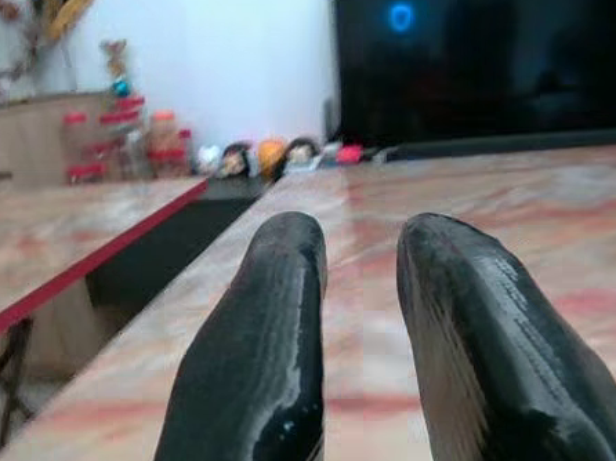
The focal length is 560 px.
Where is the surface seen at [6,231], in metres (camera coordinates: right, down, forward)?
(-0.472, 0.001, 0.846)

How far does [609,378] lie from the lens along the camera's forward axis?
64mm

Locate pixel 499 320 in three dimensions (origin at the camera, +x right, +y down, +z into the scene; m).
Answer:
(0.022, 0.011, 0.066)

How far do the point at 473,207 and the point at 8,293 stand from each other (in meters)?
0.51

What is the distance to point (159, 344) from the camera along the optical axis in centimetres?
38.9

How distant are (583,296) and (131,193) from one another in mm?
832

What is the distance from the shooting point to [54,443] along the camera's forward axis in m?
0.29

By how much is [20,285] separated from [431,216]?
1.956 feet

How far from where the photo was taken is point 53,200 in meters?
1.04

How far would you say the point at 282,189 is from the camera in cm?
85.0

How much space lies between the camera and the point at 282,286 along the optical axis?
0.238ft

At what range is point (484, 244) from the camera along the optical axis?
0.08m

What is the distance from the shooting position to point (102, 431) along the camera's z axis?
0.966 feet

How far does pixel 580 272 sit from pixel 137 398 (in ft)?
1.07

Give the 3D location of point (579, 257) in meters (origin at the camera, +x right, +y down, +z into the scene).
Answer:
(0.214, 0.022, 0.455)

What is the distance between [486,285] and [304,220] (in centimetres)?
3.6

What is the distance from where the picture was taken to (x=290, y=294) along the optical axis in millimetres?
71

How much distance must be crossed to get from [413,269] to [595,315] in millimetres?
319
